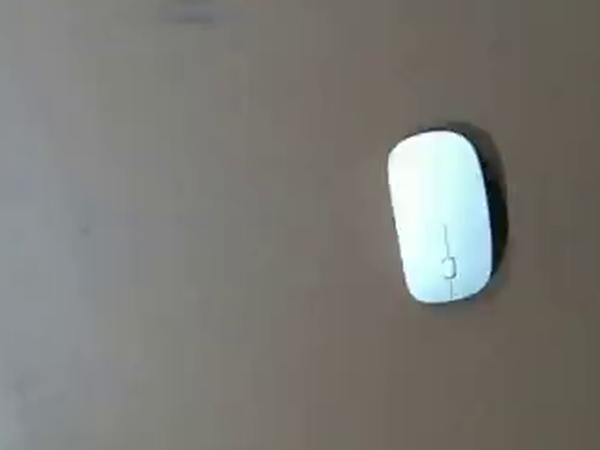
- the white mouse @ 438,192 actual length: 4 inches
